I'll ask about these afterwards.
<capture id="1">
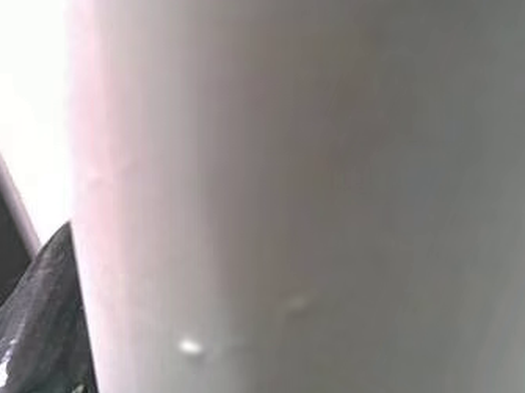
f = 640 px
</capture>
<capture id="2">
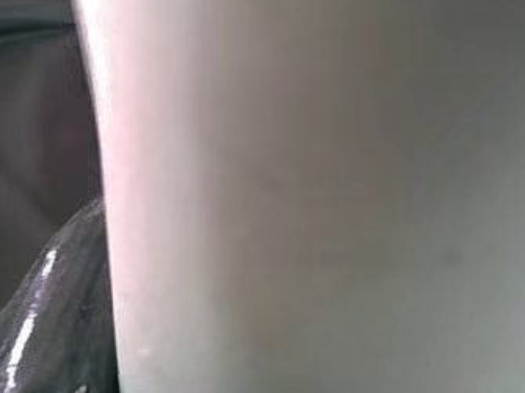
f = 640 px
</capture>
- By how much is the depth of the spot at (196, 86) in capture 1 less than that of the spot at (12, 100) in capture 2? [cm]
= 16.7
